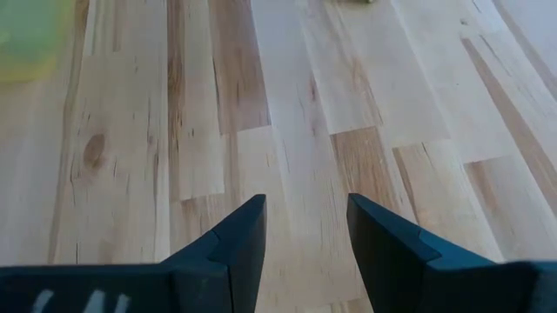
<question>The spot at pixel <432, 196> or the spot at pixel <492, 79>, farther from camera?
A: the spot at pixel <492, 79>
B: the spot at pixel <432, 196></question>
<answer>A</answer>
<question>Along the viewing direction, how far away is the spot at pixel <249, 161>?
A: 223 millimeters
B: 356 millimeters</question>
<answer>A</answer>
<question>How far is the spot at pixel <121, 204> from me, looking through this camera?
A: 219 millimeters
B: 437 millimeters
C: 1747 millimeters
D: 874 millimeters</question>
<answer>A</answer>
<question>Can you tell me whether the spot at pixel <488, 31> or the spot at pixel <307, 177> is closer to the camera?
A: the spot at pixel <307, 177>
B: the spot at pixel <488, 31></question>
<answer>A</answer>
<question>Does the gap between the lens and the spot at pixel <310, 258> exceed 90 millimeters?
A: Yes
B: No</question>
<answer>A</answer>
